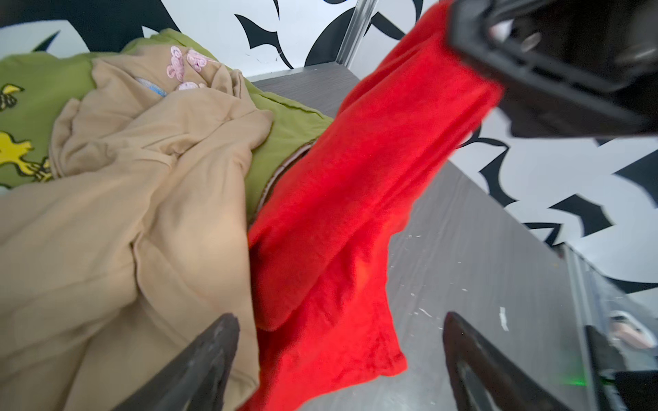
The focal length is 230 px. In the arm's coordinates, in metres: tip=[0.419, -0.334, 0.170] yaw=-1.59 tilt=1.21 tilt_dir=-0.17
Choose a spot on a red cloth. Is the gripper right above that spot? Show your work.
Red cloth: at (316, 199)
Where the gripper would land: (269, 374)
Gap right in the picture ≈ -0.013 m, ignoring height (the point only appears right of the landing spot because of the viewpoint)
Gap up in the picture ≈ 0.058 m
Picture right, in the arm's axes = (cos(yaw), sin(yaw)) = (cos(-1.59), sin(-1.59)) = (-0.019, -1.000)
Picture up, in the arm's axes = (-sin(yaw), cos(yaw)) = (1.000, -0.019)
Move = gap right · picture right + gap up · picture up = -0.013 · (-0.019, -1.000) + 0.058 · (1.000, -0.019) = (0.058, 0.012) m
Goal = tip + move = (0.419, -0.334) + (0.058, 0.012) = (0.477, -0.322) m
Distance to move = √(0.058² + 0.012²) = 0.059 m
Lined up (within 0.02 m)? 0.059 ≥ 0.02, so no
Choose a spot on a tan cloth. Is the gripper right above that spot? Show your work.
Tan cloth: at (131, 271)
Where the gripper would land: (269, 374)
Gap right in the picture ≈ -0.100 m
Gap up in the picture ≈ 0.032 m
Picture right, in the arm's axes = (cos(yaw), sin(yaw)) = (cos(-1.59), sin(-1.59)) = (-0.019, -1.000)
Picture up, in the arm's axes = (-sin(yaw), cos(yaw)) = (1.000, -0.019)
Move = gap right · picture right + gap up · picture up = -0.100 · (-0.019, -1.000) + 0.032 · (1.000, -0.019) = (0.034, 0.099) m
Goal = tip + move = (0.419, -0.334) + (0.034, 0.099) = (0.453, -0.235) m
Distance to move = √(0.034² + 0.099²) = 0.105 m
Lined up (within 0.02 m)? 0.105 ≥ 0.02, so no
